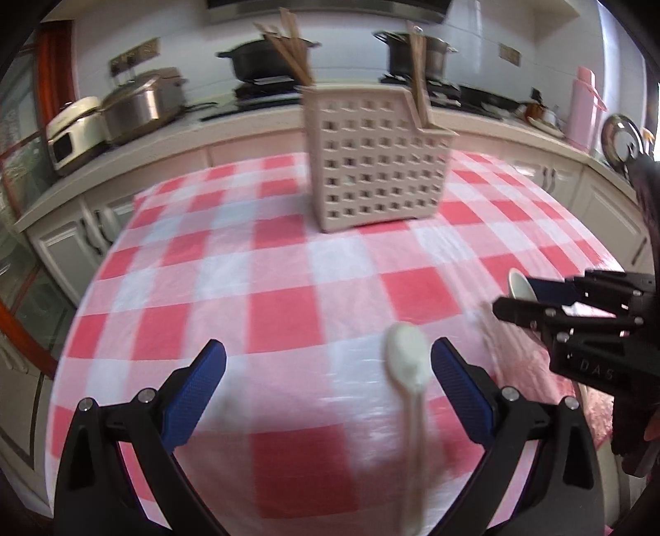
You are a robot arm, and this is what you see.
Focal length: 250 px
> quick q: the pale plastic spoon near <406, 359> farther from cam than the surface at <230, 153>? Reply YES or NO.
NO
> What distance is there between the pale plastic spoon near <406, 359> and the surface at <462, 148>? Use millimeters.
I'd say 566 mm.
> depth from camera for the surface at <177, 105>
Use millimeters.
I'd say 582 mm.
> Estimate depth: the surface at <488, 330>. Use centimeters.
Depth: 17.1 cm.
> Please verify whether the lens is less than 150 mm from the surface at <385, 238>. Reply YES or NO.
NO
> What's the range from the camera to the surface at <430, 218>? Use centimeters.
28.4 cm.
